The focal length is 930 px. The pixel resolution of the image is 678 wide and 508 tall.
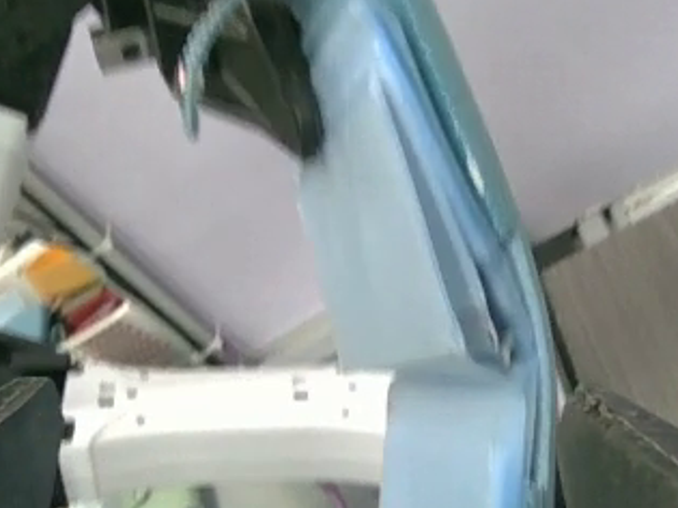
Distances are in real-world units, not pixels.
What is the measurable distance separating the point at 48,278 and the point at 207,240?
1.054 feet

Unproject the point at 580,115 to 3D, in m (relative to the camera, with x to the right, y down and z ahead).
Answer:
(0.197, -0.113, 0.771)

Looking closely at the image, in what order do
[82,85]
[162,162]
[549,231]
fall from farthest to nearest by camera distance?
[549,231] → [162,162] → [82,85]

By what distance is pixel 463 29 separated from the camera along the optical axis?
0.718 meters

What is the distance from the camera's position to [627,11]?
2.347 feet

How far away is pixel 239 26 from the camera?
0.753ft

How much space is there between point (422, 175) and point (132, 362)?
76.7 centimetres

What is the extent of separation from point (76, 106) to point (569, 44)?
1.273 ft

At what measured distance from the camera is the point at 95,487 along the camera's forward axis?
48.2 centimetres

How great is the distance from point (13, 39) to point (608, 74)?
531mm

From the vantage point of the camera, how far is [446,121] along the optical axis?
0.182 metres

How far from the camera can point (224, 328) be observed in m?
0.890

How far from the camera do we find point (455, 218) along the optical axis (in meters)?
0.182

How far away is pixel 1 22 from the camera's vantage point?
33.3 centimetres

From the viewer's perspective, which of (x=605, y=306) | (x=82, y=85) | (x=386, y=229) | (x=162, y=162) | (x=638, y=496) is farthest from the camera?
(x=162, y=162)

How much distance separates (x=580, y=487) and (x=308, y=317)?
755mm

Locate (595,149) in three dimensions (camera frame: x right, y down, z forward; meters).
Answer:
(0.215, -0.087, 0.791)

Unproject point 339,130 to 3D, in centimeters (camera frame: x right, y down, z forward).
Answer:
(0.0, -2.8, 21.3)

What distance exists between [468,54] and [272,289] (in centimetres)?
28.1

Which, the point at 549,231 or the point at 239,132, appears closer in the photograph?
the point at 239,132

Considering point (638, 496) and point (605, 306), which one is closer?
point (638, 496)

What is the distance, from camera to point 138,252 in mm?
826

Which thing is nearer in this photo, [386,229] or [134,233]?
[386,229]
